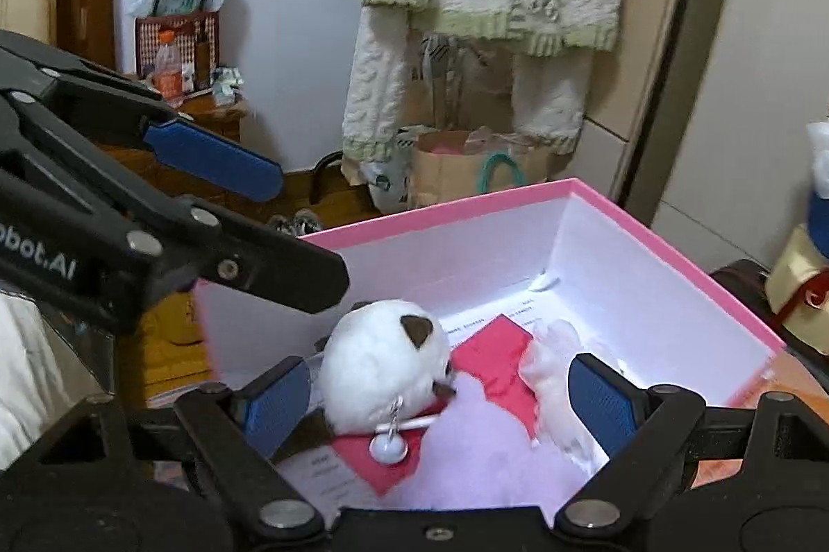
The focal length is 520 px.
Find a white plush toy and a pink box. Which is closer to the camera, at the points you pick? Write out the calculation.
White plush toy: at (387, 351), depth ≈ 28.0 cm
Pink box: at (544, 250), depth ≈ 42.2 cm
Compare the depths: 28.0 < 42.2
Answer: white plush toy
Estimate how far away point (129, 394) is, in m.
1.005
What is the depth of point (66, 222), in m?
0.075
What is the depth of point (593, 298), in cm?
39.6
